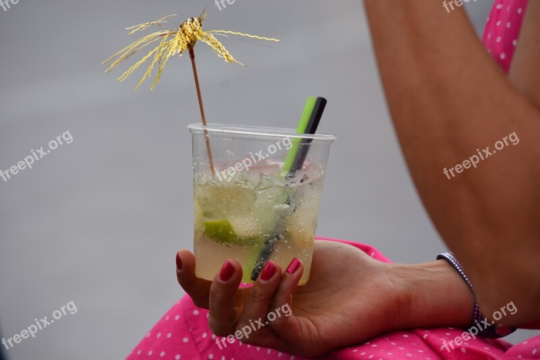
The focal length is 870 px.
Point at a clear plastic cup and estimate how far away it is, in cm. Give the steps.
Location: (255, 196)
Opposite edges: (243, 281), (273, 128)
Size in pixels = √((273 - 243)² + (281 - 128)²) = 156 px
True size ≈ 9.1 cm
Distance = focal length · true size / size in pixels = 870 · 9.1 / 156 = 50.8 cm
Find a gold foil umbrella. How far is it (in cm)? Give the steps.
Location: (171, 49)
Opposite edges: (105, 60), (278, 40)
Size in pixels = √((278 - 105)² + (60 - 40)²) = 174 px
True size ≈ 10.3 cm
Distance = focal length · true size / size in pixels = 870 · 10.3 / 174 = 51.5 cm
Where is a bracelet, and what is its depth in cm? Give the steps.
Location: (476, 310)
Opposite edges: (445, 252), (497, 338)
Size in pixels = √((497 - 445)² + (338 - 252)²) = 100 px
True size ≈ 6.5 cm
Distance = focal length · true size / size in pixels = 870 · 6.5 / 100 = 56.5 cm
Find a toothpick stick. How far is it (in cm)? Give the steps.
Location: (201, 109)
Opposite edges: (192, 46), (213, 173)
Size in pixels = √((213 - 192)² + (173 - 46)²) = 129 px
True size ≈ 7.5 cm
Distance = focal length · true size / size in pixels = 870 · 7.5 / 129 = 50.6 cm
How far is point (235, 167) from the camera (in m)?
0.509
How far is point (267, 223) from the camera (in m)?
0.509
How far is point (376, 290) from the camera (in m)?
0.546
